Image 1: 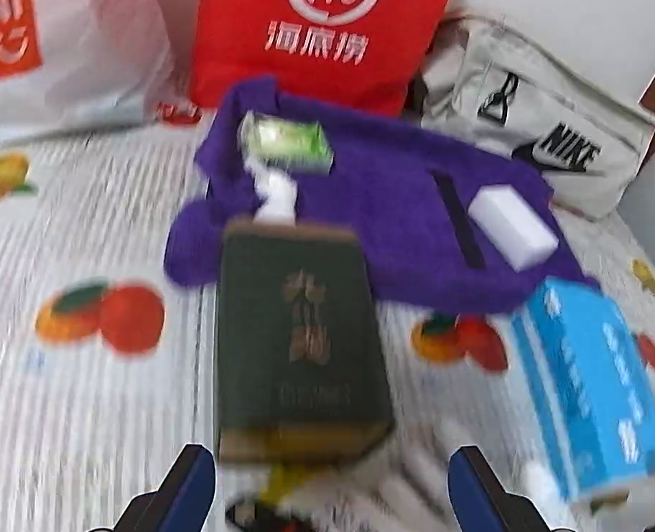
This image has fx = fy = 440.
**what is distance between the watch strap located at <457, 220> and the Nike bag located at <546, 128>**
17.8 cm.

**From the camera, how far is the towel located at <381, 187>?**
40.2 cm.

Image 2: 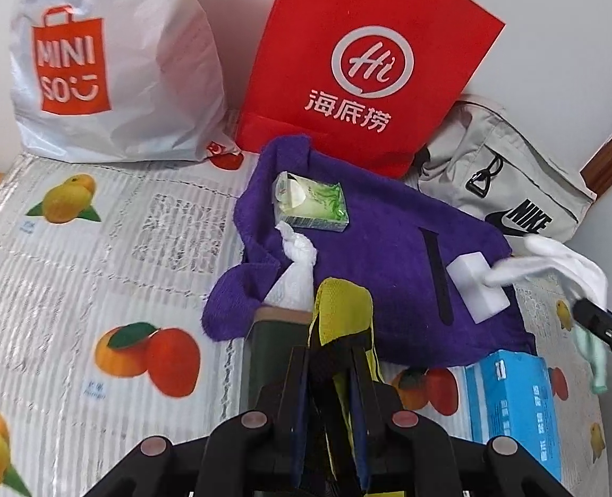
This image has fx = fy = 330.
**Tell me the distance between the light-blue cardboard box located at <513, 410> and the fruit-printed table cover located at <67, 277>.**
40.6 cm.

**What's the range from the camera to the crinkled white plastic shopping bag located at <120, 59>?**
19.0 cm.

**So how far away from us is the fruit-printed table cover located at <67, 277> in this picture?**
22.0 cm.

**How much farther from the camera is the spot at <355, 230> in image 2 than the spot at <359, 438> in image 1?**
16.5 cm.

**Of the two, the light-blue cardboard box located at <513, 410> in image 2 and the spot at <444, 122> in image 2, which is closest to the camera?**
The light-blue cardboard box located at <513, 410> in image 2.

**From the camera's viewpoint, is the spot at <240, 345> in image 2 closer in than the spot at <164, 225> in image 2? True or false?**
True.

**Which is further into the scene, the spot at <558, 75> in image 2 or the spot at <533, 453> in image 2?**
The spot at <558, 75> in image 2.

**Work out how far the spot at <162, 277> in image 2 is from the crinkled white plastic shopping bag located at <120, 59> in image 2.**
18.3 cm.

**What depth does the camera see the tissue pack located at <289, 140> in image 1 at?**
36.3 cm.

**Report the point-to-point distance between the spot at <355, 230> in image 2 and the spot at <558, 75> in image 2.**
47.5 cm.

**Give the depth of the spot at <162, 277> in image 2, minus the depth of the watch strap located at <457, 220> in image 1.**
-14.9 cm.

